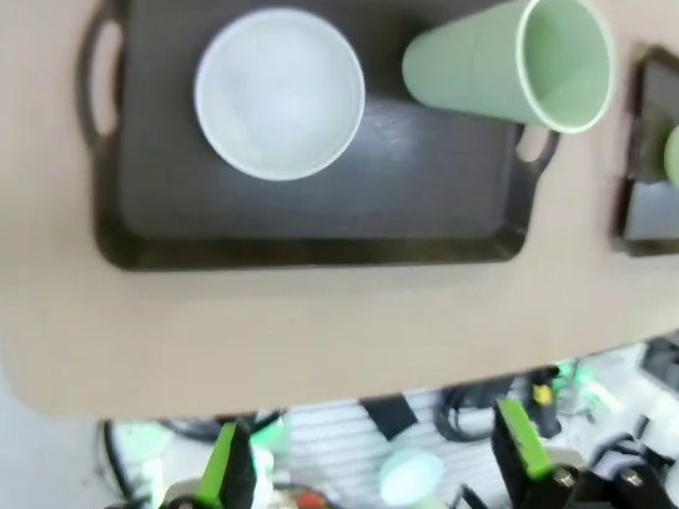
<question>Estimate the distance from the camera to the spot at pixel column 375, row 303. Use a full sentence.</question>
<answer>Relative to the camera, the spot at pixel column 375, row 303 sits at a depth of 0.453 m.</answer>
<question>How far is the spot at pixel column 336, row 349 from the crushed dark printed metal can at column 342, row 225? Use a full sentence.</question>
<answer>I can't spot any crushed dark printed metal can.</answer>
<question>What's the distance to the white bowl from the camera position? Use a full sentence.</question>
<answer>The estimated depth of the white bowl from the camera is 0.322 m.</answer>
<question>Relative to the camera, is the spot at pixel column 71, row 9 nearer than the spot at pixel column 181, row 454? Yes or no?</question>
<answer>Yes</answer>
